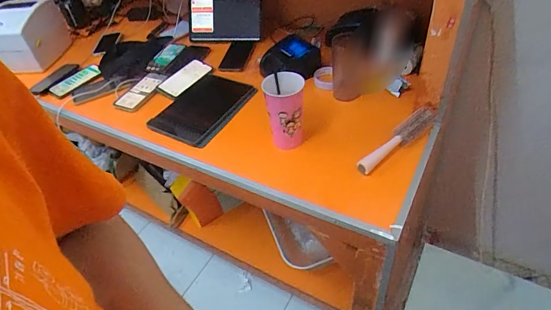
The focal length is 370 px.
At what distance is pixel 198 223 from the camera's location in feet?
5.306

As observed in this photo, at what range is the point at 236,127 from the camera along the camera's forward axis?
3.318 feet

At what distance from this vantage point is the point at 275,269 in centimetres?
145.2

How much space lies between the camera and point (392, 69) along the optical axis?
1.158m

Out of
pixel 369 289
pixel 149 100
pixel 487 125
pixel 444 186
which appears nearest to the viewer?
pixel 369 289

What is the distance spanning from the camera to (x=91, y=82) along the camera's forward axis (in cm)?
115.7

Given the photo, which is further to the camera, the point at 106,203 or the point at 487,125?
the point at 487,125

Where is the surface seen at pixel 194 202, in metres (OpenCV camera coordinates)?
(-0.359, 0.213, 1.619)

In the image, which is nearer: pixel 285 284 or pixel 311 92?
pixel 311 92

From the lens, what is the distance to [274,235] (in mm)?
1493

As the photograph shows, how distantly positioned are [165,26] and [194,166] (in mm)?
934

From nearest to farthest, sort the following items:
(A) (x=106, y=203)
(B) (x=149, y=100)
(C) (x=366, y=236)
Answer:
1. (A) (x=106, y=203)
2. (C) (x=366, y=236)
3. (B) (x=149, y=100)

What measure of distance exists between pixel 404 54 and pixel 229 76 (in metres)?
0.524

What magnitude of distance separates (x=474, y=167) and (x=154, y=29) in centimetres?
138.0

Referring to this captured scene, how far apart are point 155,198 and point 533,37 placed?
156.6cm

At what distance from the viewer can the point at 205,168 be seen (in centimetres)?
80.1

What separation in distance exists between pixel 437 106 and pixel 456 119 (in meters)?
0.569

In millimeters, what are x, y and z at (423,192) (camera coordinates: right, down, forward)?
(603, 154, 1513)

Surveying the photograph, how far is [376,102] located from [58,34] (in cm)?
134.6

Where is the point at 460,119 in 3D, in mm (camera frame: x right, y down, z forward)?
(677, -130, 1360)

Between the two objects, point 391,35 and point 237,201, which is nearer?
point 391,35

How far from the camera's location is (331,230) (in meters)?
0.724

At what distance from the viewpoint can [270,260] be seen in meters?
1.477
